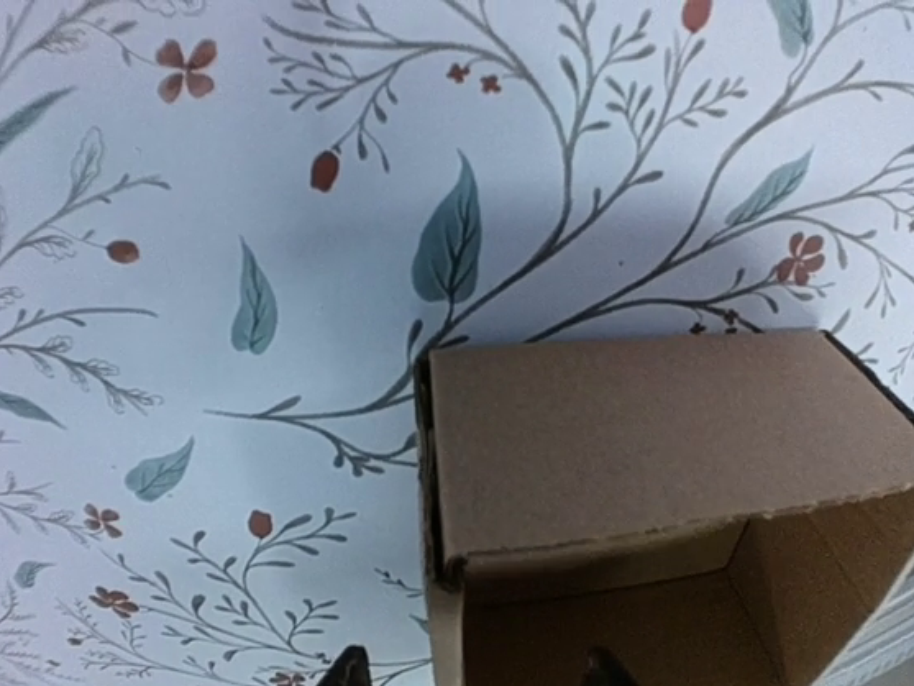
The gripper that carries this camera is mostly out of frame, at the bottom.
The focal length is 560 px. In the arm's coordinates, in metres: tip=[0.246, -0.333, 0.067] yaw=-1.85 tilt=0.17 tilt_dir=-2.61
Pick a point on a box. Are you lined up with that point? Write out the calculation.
Box: at (701, 507)
Going straight down, the gripper lands at: (477, 675)
Offset right in the image ≈ 0.035 m
Offset up in the image ≈ 0.034 m
Image right, in the arm's axes = (cos(yaw), sin(yaw)) = (cos(-1.85), sin(-1.85)) = (-0.276, -0.961)
Image up, in the arm's axes = (-sin(yaw), cos(yaw)) = (0.961, -0.276)
Move = offset right · image right + offset up · image up = 0.035 · (-0.276, -0.961) + 0.034 · (0.961, -0.276) = (0.023, -0.043) m
Target = tip + move = (0.246, -0.333) + (0.023, -0.043) = (0.269, -0.376) m
Distance to move = √(0.023² + (-0.043)²) = 0.049 m
Lined up (within 0.02 m)? 0.049 ≥ 0.02, so no
